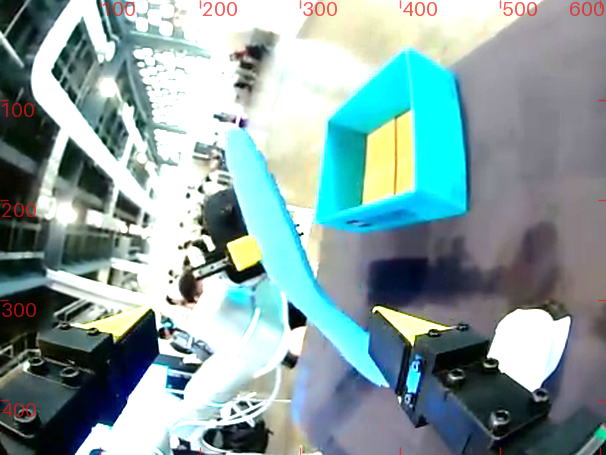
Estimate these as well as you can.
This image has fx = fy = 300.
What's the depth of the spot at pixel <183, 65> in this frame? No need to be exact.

It's roughly 6819 mm from the lens.

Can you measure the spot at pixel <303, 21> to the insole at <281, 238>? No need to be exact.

About 6538 mm apart.

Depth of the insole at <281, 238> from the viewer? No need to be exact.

Roughly 194 mm from the viewpoint.

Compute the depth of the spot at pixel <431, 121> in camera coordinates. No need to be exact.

Somewhere near 463 mm.

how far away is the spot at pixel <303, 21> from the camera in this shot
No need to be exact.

About 5160 mm.

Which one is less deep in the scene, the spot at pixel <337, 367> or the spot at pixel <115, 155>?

That's the spot at pixel <337, 367>.

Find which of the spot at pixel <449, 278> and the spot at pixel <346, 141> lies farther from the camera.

Probably the spot at pixel <346, 141>.

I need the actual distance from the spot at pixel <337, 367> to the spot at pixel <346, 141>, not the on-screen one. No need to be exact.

Approximately 624 mm.

